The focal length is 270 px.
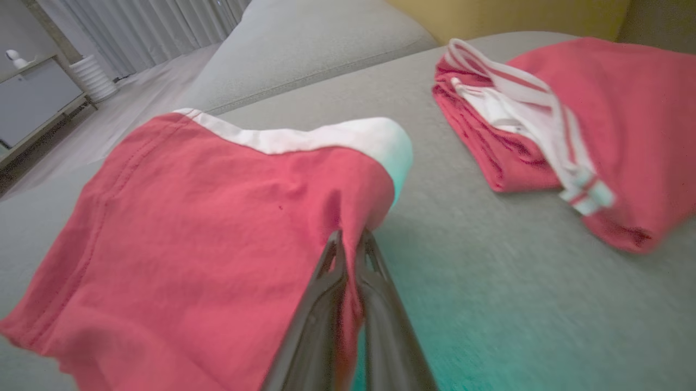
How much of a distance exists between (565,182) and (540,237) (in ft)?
0.103

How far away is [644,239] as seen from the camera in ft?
0.365

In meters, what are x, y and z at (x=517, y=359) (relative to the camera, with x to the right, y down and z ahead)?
(0.065, 0.054, 0.101)

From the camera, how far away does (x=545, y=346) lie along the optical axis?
0.333 feet

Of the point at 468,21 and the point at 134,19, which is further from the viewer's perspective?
the point at 134,19

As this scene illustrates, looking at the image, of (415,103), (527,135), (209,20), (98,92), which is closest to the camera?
(527,135)

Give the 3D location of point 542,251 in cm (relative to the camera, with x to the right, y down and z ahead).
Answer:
(9.3, 1.6, 12.6)

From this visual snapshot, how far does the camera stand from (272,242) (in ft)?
0.442

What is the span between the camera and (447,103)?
0.695 ft

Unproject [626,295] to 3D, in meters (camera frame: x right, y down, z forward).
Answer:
(0.115, 0.032, 0.106)

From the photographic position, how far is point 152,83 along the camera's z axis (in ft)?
7.861

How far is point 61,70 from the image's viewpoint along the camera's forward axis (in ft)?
6.651

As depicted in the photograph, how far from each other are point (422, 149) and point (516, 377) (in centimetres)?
14.2

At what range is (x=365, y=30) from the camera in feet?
1.698

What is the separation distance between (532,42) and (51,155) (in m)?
2.705

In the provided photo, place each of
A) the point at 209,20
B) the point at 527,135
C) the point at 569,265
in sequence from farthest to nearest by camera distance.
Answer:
the point at 209,20
the point at 527,135
the point at 569,265

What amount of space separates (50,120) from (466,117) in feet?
9.558

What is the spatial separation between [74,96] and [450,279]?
322.2 cm

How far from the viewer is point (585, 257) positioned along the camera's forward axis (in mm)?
120

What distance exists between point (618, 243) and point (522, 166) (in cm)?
5.6

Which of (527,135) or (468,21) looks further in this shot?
(468,21)

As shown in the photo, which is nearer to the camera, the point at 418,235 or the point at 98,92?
the point at 418,235

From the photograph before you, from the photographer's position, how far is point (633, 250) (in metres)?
0.111
